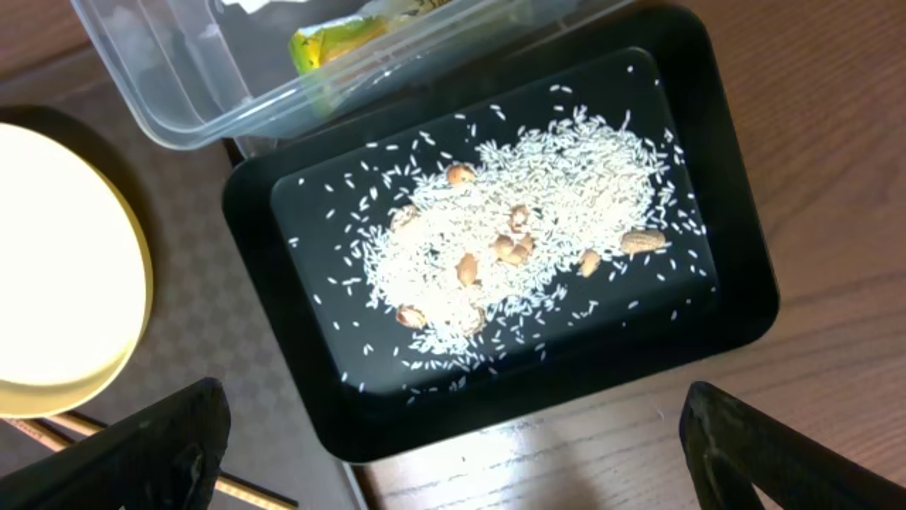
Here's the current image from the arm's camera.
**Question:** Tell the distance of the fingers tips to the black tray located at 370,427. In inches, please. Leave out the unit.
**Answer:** 9

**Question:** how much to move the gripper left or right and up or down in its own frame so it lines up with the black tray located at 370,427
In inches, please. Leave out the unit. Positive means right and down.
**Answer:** [-2, 6]

